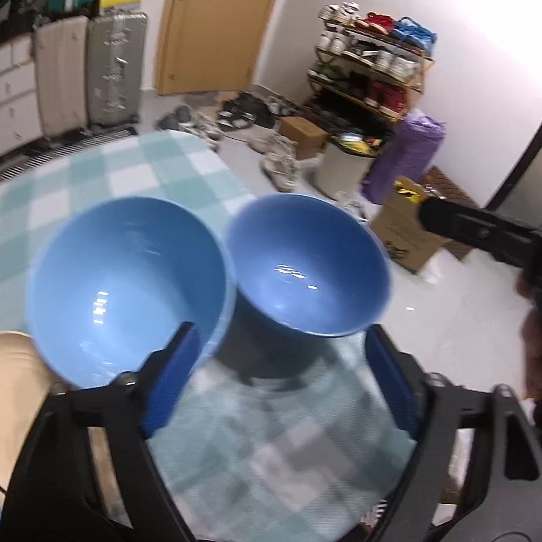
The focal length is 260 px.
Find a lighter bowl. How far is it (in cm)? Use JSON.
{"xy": [126, 286], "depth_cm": 23.3}
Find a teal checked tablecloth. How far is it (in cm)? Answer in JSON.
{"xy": [138, 171], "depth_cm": 37.7}
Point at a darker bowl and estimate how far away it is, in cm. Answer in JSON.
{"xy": [309, 266], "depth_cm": 31.2}
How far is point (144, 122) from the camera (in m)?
1.343
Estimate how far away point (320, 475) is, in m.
0.180
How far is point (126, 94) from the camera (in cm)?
110.3
